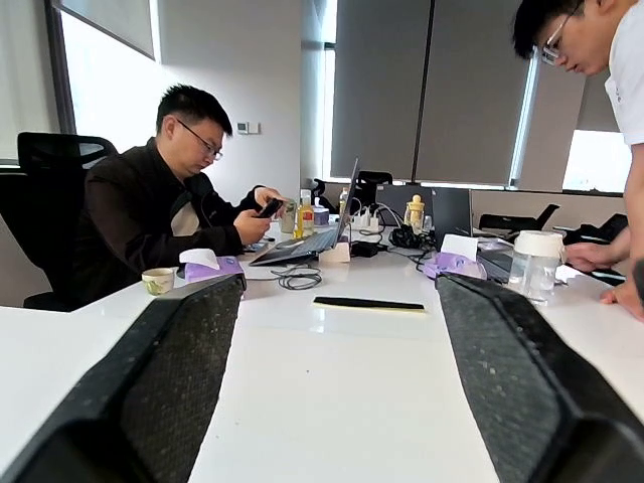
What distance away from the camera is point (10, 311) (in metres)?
0.489

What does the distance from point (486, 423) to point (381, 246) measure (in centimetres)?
102.4

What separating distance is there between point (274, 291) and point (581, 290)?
0.736m

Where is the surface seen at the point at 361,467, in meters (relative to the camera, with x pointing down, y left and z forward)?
(0.176, -0.025, 0.262)

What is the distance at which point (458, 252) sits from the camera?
28.60 inches

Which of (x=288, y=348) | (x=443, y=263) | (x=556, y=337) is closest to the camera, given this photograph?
(x=556, y=337)

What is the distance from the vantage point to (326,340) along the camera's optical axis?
1.510ft

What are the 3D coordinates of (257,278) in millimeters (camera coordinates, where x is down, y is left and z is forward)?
(41, 177, 717)

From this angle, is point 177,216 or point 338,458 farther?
point 177,216

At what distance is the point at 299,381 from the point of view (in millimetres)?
364

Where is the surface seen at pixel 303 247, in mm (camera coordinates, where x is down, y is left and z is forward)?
(-40, 82, 871)

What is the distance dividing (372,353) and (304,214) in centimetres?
77.0

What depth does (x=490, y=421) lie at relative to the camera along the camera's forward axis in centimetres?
6.8

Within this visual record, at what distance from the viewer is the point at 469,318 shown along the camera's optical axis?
7.7cm

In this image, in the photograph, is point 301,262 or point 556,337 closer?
point 556,337

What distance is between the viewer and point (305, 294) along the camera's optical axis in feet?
2.086

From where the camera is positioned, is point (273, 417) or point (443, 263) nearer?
point (273, 417)

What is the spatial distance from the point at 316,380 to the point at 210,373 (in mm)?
313

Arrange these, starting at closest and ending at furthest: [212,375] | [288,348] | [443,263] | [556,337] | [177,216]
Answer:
[556,337] → [212,375] → [288,348] → [443,263] → [177,216]

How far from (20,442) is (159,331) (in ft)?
1.126

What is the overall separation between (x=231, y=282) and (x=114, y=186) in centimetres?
91.2

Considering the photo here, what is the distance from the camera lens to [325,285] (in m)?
0.697

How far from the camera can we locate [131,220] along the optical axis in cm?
78.8
